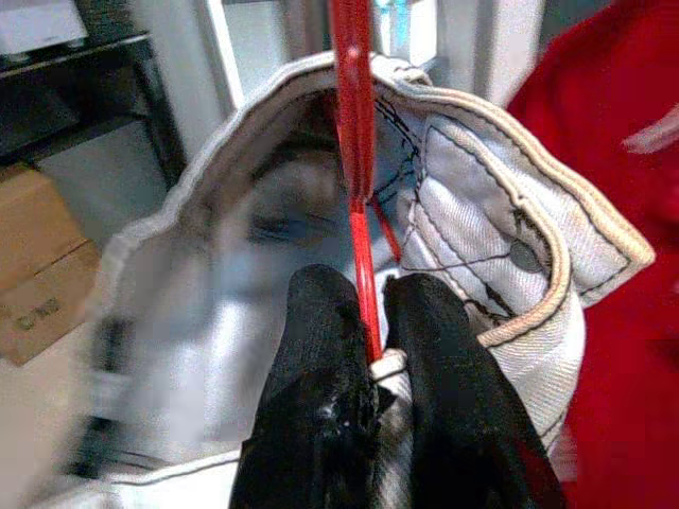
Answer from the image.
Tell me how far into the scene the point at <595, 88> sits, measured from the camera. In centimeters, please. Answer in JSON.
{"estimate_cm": 27.0}
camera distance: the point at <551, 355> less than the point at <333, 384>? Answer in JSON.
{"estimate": false}
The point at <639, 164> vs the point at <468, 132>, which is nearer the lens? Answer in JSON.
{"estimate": "point at <468, 132>"}
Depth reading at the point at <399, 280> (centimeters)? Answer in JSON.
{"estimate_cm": 9.1}
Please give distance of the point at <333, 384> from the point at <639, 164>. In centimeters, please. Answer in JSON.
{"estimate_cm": 26.8}
